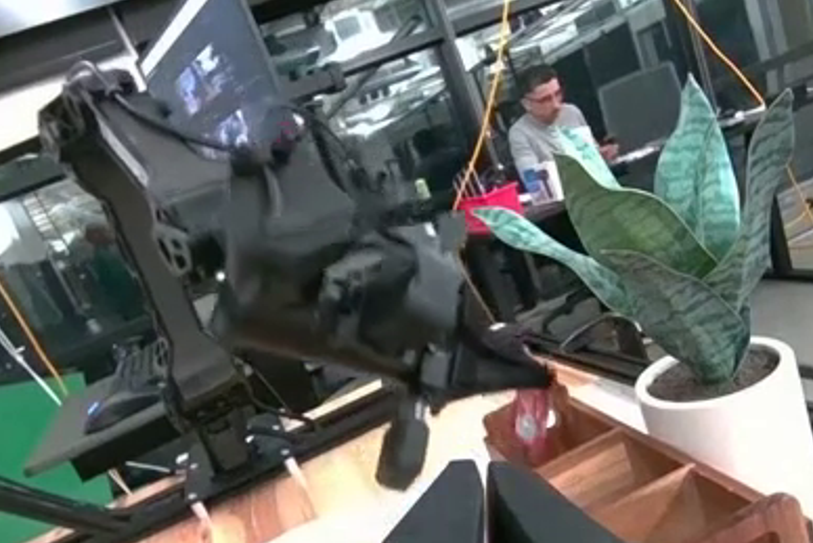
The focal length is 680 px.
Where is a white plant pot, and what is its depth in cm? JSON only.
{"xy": [742, 430], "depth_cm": 36.9}
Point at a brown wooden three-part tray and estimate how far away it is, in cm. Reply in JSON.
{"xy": [723, 533], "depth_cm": 28.6}
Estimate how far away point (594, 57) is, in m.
3.990
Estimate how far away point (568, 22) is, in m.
3.927
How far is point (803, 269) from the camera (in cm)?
326.6
